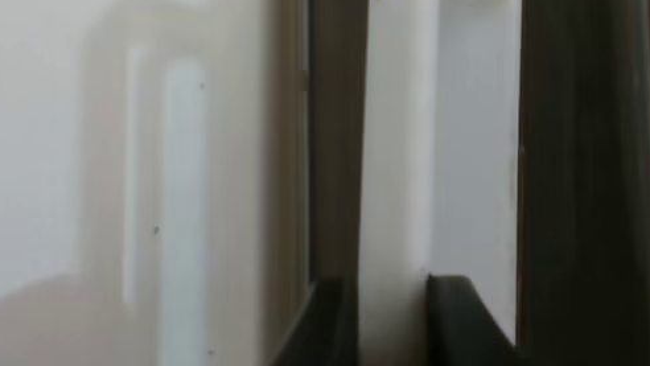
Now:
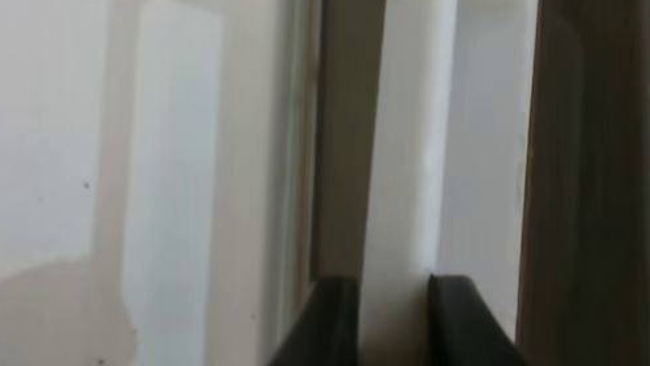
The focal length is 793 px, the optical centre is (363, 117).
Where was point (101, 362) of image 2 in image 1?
out of view
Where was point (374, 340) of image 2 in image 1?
moved
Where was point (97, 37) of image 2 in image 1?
out of view
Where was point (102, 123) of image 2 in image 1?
out of view
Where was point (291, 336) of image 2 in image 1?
on the gripper
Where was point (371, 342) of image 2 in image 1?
moved
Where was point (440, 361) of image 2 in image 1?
on the gripper
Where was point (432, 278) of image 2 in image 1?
on the gripper
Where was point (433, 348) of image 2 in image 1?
on the gripper
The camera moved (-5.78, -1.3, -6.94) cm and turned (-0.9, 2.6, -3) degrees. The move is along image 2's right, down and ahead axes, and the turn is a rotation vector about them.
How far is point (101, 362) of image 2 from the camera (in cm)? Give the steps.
Match in image 1: out of view, so can't triangulate
Depth ≈ 14.5 cm
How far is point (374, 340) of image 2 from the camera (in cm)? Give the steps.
Match in image 1: it moved, so can't triangulate
Depth ≈ 10.4 cm
